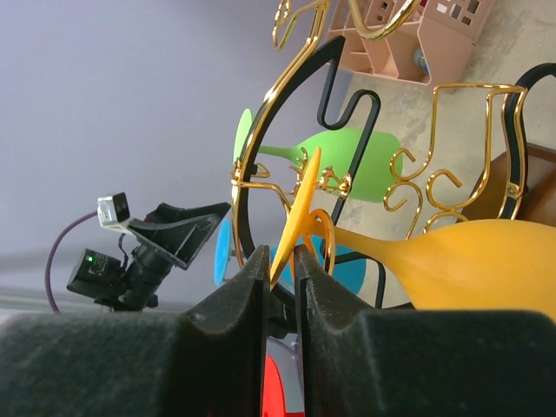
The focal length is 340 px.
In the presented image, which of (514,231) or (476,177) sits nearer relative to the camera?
(514,231)

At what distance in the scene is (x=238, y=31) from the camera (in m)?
0.703

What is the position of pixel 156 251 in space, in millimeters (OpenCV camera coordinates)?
(-178, 54, 477)

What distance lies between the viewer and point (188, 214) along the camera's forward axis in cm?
54.9

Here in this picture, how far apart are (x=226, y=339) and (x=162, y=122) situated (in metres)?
0.771

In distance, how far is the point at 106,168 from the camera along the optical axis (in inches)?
29.48

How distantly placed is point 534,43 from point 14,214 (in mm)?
960

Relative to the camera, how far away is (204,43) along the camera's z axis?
69.7cm

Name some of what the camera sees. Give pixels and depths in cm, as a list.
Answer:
- yellow bowl [486, 270]: 16.2 cm

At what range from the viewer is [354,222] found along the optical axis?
63.6cm

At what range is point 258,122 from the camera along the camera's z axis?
0.232m

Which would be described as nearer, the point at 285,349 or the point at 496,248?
the point at 496,248

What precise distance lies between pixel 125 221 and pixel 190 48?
1.332ft

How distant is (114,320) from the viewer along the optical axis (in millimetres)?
34

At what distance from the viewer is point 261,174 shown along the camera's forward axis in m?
0.265

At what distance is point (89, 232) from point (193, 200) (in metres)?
0.251

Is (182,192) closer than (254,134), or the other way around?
(254,134)

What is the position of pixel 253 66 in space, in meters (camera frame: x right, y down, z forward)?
(-0.066, -0.319, 0.738)
